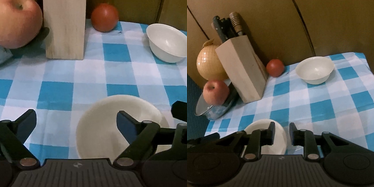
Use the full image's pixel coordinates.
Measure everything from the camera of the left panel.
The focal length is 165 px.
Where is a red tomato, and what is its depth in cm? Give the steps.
Location: (104, 17)
Edge pixels: (91, 12), (117, 23)
Size in pixels = sqrt((117 - 91)^2 + (23 - 12)^2) = 28 px
Physical size: about 6.2 cm
Depth = focal length * physical size / size in pixels = 165 * 6.2 / 28 = 36.5 cm
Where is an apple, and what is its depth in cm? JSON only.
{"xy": [13, 19], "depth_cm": 16.9}
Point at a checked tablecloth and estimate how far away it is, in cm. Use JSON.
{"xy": [56, 76], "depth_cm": 27.1}
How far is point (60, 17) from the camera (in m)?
0.261
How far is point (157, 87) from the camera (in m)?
0.258
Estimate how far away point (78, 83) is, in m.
0.262
